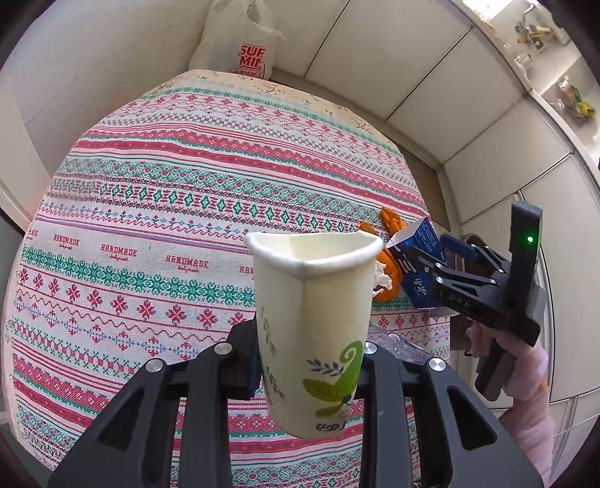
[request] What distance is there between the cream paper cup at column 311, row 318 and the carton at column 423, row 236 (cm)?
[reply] My estimate is 23.5 centimetres.
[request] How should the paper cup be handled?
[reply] Grip it gently, since squeezing too hard bends its thin paper wall.
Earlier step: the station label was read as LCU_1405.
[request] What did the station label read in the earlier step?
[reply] The station label read LCU_1405.
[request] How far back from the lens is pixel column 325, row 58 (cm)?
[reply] It's about 66.3 centimetres away.
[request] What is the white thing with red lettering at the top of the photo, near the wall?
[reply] A plastic bag
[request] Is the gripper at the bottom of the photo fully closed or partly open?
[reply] It is partly open, with its jaws on either side of an object.
